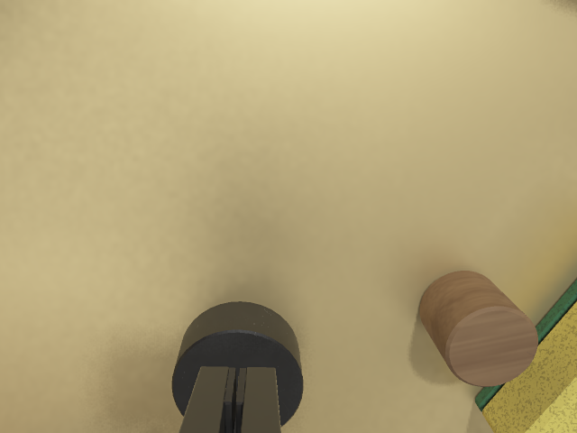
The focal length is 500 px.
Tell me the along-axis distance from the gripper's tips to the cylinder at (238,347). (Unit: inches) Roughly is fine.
Roughly 1 inch
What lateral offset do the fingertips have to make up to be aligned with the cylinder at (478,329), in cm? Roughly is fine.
8 centimetres to the right
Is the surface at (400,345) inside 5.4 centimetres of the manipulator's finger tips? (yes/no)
No
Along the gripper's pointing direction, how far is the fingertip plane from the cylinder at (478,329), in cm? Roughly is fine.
Roughly 2 centimetres
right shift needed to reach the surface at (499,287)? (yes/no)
Yes
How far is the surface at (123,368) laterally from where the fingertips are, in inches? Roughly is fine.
2 inches to the left
